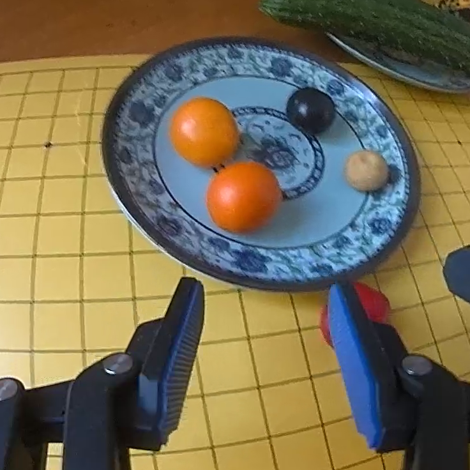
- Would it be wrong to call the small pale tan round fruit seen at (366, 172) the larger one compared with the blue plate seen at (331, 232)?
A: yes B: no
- A: yes
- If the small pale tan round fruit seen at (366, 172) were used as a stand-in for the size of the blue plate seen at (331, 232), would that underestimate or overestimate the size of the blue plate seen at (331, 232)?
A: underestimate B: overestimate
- A: underestimate
